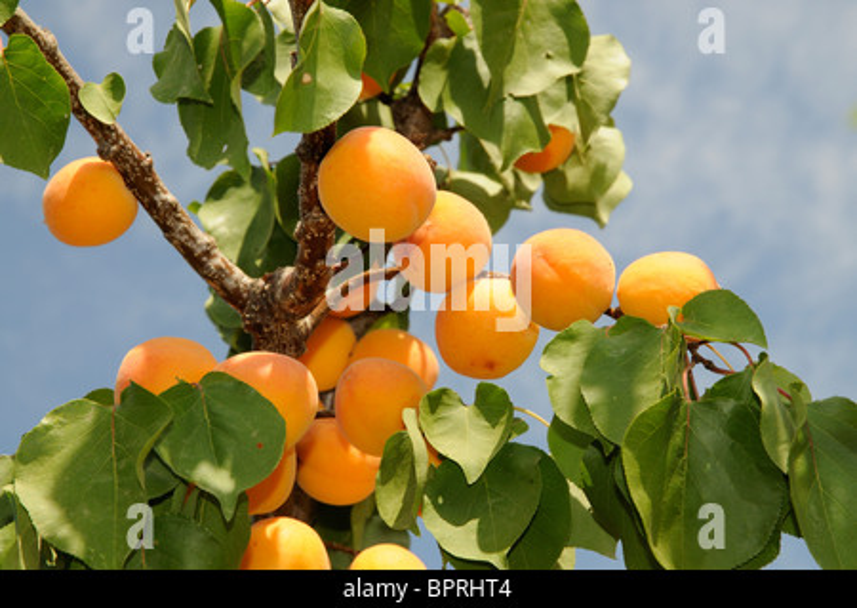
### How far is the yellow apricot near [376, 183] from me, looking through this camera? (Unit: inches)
22.8 in.

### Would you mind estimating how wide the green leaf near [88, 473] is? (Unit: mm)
66 mm.

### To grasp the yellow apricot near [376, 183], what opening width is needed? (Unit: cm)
4.5 cm.

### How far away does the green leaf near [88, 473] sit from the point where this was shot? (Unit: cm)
53.3 cm.

